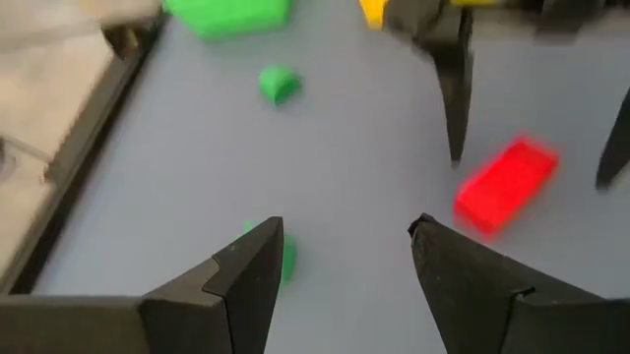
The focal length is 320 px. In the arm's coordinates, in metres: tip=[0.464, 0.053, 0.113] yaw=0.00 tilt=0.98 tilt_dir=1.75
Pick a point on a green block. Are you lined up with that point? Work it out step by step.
Green block: at (218, 19)
Where the gripper would land if lowered vertically: (379, 309)
Offset right in the image ≈ -0.158 m
Offset up in the image ≈ 0.342 m
Image right, in the arm's axes = (cos(yaw), sin(yaw)) = (cos(0.00), sin(0.00)) = (1.000, 0.000)
Image up, in the arm's axes = (-sin(yaw), cos(yaw)) = (0.000, 1.000)
Move = offset right * image right + offset up * image up = -0.158 * (1.000, 0.000) + 0.342 * (0.000, 1.000) = (-0.158, 0.342) m
Target = tip + move = (0.464, 0.053) + (-0.158, 0.342) = (0.306, 0.395) m
Length of the move = sqrt((-0.158)^2 + 0.342^2) = 0.377 m
Lined up (within 0.02 m)? 0.377 >= 0.02, so no
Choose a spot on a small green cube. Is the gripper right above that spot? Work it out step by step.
Small green cube: at (281, 82)
Where the gripper would land if lowered vertically: (379, 309)
Offset right in the image ≈ -0.069 m
Offset up in the image ≈ 0.205 m
Image right, in the arm's axes = (cos(yaw), sin(yaw)) = (cos(0.00), sin(0.00)) = (1.000, 0.000)
Image up, in the arm's axes = (-sin(yaw), cos(yaw)) = (0.000, 1.000)
Move = offset right * image right + offset up * image up = -0.069 * (1.000, 0.000) + 0.205 * (0.000, 1.000) = (-0.069, 0.205) m
Target = tip + move = (0.464, 0.053) + (-0.069, 0.205) = (0.395, 0.258) m
Length of the move = sqrt((-0.069)^2 + 0.205^2) = 0.216 m
Lined up (within 0.02 m)? 0.216 >= 0.02, so no
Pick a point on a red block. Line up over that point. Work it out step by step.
Red block: at (495, 193)
Where the gripper would land if lowered vertically: (379, 309)
Offset right in the image ≈ 0.077 m
Offset up in the image ≈ 0.054 m
Image right, in the arm's axes = (cos(yaw), sin(yaw)) = (cos(0.00), sin(0.00)) = (1.000, 0.000)
Image up, in the arm's axes = (-sin(yaw), cos(yaw)) = (0.000, 1.000)
Move = offset right * image right + offset up * image up = 0.077 * (1.000, 0.000) + 0.054 * (0.000, 1.000) = (0.077, 0.054) m
Target = tip + move = (0.464, 0.053) + (0.077, 0.054) = (0.541, 0.107) m
Length of the move = sqrt(0.077^2 + 0.054^2) = 0.094 m
Lined up before the move (within 0.02 m)? 0.094 >= 0.02, so no
